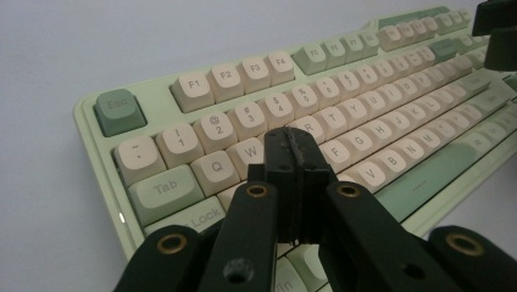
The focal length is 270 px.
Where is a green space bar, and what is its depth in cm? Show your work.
Location: (404, 195)
Edges: (419, 165), (438, 191)
Span in pixels = √((438 − 419)² + (191 − 165)²) = 32 px
True span ≈ 1.7 cm
Depth = focal length × true span / span in pixels = 270 × 1.7 / 32 = 14.3 cm
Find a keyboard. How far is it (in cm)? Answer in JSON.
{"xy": [387, 88], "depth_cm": 17.9}
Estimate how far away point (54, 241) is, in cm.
11.9
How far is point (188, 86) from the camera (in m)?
0.13
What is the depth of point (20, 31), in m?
0.18
